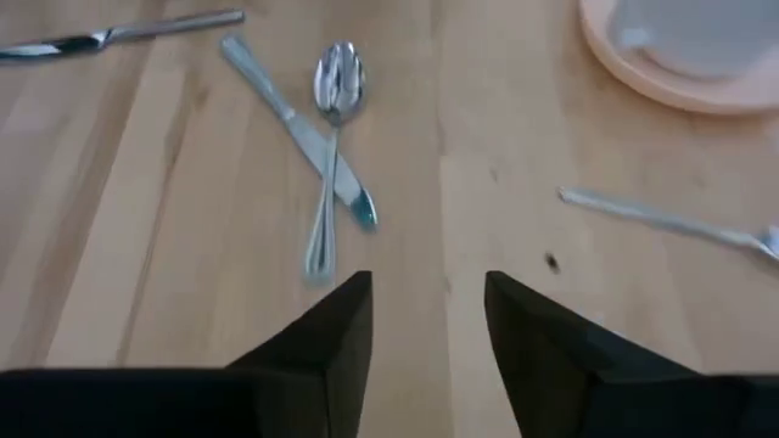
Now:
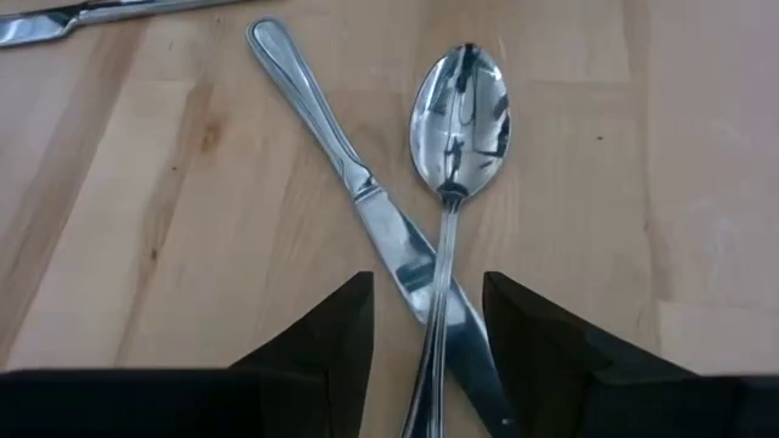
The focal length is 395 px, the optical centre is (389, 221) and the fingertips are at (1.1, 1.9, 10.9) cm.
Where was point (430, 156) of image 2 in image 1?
[322, 94]
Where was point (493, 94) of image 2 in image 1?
[356, 64]
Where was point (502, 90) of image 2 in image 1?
[357, 60]
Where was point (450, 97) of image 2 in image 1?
[333, 68]
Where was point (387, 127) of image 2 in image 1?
[302, 87]
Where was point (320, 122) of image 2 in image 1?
[265, 87]
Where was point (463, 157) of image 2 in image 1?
[339, 94]
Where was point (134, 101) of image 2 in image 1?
[150, 83]
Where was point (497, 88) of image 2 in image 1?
[358, 61]
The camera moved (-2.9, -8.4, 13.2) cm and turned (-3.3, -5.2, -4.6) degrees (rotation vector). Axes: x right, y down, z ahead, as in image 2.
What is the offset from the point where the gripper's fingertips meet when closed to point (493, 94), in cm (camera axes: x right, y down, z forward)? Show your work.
In image 1: (356, 64)
Lens distortion: small
Corrected for the turn = (356, 64) rotated by (3.3, 5.2, 4.6) degrees = (405, 37)
Shift in x = 405 - 493 = -88 px
Pixels from centre = 405 - 389 = 16 px
Depth = (focal length × move right - pixels from centre × move ahead) / shift = (395 × (-2.9) - 16 × 13.2) / (-88) = (-1145.5 - 211.2) / (-88) = -1356.7 / (-88) = 15.4 cm
Right of the camera = (x - centre x) × depth / focal length = (493 - 389) × 15.4 / 395 = 4.1 cm
Down from the camera = (y - centre y) × depth / focal length = (94 - 221) × 15.4 / 395 = -5.0 cm
From the fingertips = (right, down, depth) - fingertips = (4.1, -5.0, 15.4) - (1.1, 1.9, 10.9) = (3.0, -6.9, 4.5) cm
Between the fingers? no
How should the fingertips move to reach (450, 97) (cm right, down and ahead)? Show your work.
In image 1: (333, 68)
Lens distortion: small
Corrected for the turn = (333, 68) rotated by (3.3, 5.2, 4.6) degrees = (382, 40)
Shift in x = 382 - 450 = -68 px
Pixels from centre = 382 - 389 = -7 px
Depth = (focal length × move right - pixels from centre × move ahead) / shift = (395 × (-2.9) - (-7) × 13.2) / (-68) = (-1145.5 - (-92.4)) / (-68) = -1053.1 / (-68) = 15.5 cm
Right of the camera = (x - centre x) × depth / focal length = (450 - 389) × 15.5 / 395 = 2.4 cm
Down from the camera = (y - centre y) × depth / focal length = (97 - 221) × 15.5 / 395 = -4.9 cm
From the fingertips = (right, down, depth) - fingertips = (2.4, -4.9, 15.5) - (1.1, 1.9, 10.9) = (1.3, -6.8, 4.6) cm
Between the fingers? no
